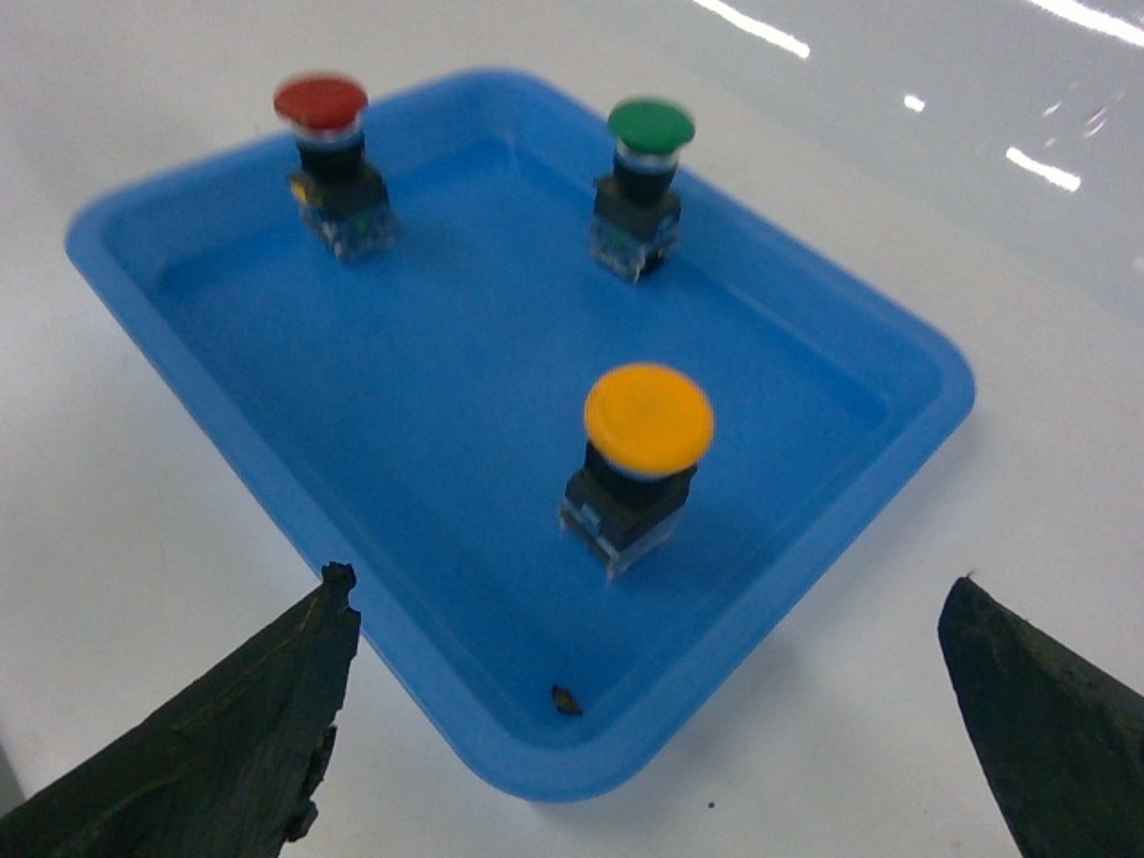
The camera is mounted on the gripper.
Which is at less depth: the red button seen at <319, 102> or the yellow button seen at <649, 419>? yellow button
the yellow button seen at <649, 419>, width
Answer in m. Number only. 0.037
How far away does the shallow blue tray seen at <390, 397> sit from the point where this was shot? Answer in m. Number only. 0.294
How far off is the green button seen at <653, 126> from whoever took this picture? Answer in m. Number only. 0.303
